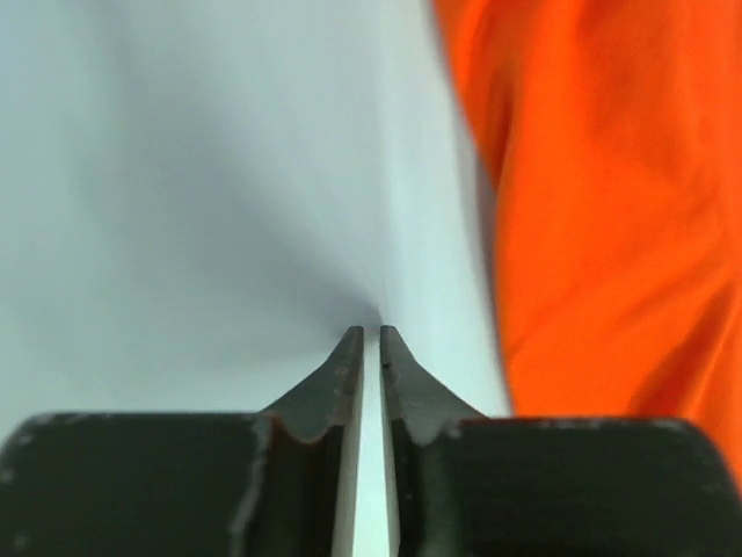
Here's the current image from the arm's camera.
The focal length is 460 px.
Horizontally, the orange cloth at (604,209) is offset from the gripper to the right.
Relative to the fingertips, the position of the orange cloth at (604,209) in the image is higher.
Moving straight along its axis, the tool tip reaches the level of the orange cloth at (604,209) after 3.1 cm.
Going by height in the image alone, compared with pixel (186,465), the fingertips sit higher.
